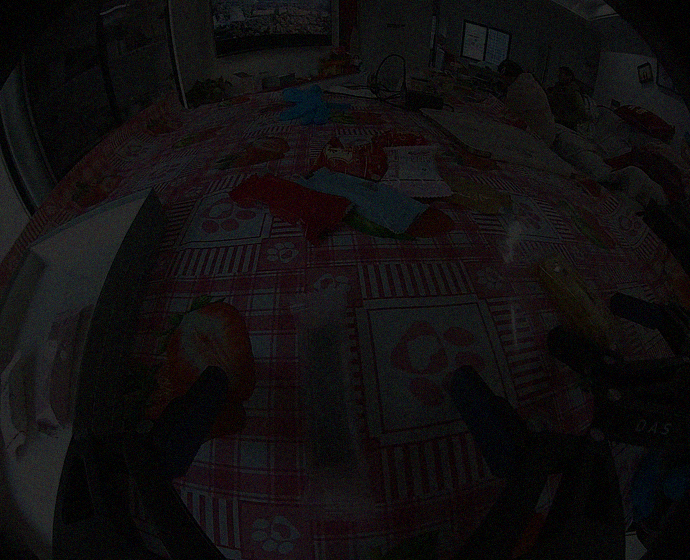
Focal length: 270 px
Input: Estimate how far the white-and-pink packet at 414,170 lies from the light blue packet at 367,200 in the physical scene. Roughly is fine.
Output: Somewhere around 5 centimetres.
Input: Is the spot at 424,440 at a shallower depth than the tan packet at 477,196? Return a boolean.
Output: True
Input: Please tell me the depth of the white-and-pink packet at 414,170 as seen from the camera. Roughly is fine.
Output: It's roughly 17 centimetres from the lens.
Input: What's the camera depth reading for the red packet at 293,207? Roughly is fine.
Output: Maybe 16 centimetres.
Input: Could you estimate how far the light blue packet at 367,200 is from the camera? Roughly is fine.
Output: About 17 centimetres from the camera.
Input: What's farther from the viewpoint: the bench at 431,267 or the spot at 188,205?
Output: Looks like the spot at 188,205.
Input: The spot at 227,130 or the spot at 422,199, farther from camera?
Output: The spot at 227,130 is farther.
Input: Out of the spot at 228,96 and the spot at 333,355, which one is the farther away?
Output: The spot at 228,96.
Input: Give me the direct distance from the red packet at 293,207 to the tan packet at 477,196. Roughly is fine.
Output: About 14 centimetres.
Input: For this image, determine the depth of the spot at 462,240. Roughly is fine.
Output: About 16 centimetres from the camera.
